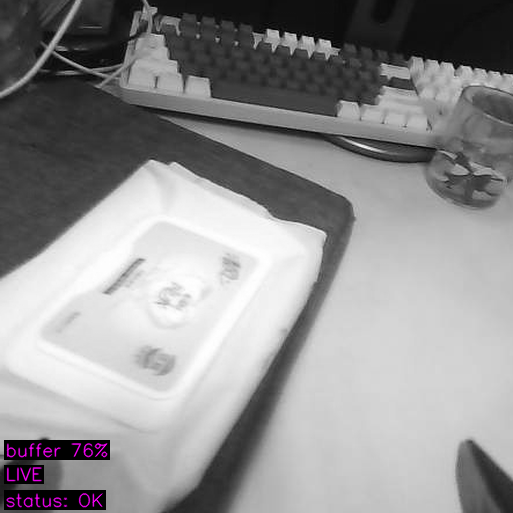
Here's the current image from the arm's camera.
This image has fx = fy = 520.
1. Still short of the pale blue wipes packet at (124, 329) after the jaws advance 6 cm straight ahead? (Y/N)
Y
